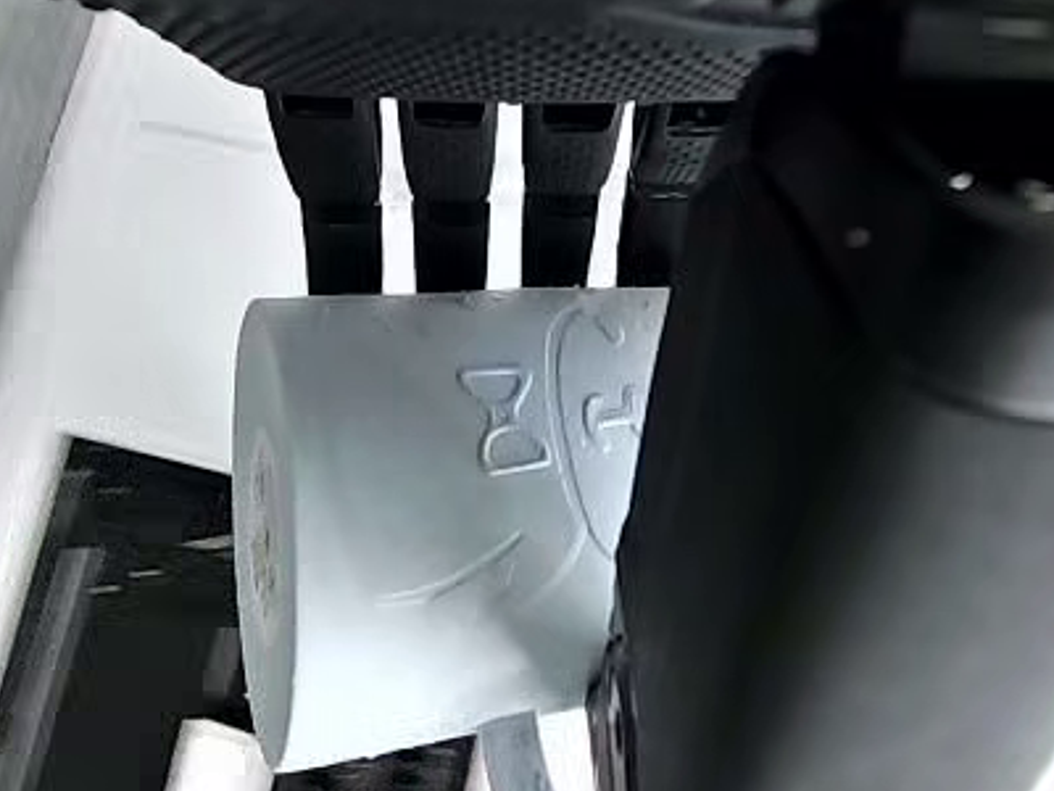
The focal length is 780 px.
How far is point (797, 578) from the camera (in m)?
0.048
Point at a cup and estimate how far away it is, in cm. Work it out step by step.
Position in the image: (425, 531)
Opposite edges: (449, 296), (449, 739)
Size in pixels = 739 - 296 = 443 px
Physical size ≈ 6.5 cm
Depth = focal length * physical size / size in pixels = 780 * 6.5 / 443 = 11.4 cm
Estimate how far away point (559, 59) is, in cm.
7.8
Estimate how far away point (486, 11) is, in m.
0.055
